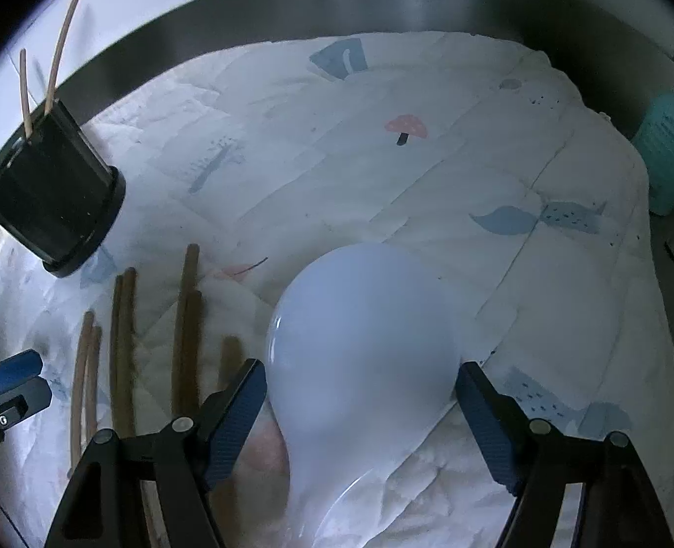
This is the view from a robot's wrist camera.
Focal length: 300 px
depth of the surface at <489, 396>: 8.2 centimeters
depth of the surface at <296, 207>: 16.6 centimeters
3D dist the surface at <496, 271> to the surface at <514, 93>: 16.7 centimeters
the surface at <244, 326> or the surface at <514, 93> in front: the surface at <244, 326>
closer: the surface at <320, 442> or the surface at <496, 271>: the surface at <320, 442>
